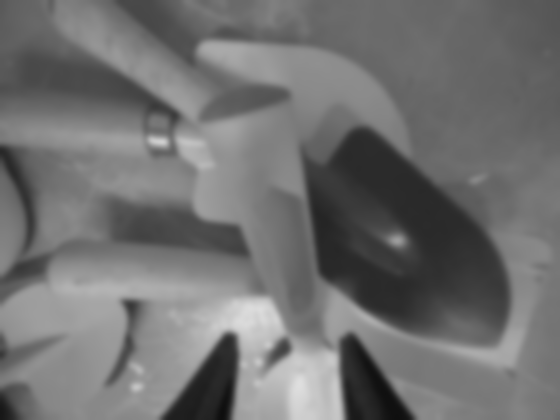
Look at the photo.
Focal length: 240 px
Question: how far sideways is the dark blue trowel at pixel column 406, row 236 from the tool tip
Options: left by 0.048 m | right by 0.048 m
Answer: right by 0.048 m

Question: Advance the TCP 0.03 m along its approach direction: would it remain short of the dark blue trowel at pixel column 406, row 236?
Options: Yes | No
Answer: No

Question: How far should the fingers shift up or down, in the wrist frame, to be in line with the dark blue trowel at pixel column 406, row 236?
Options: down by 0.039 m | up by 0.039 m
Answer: up by 0.039 m

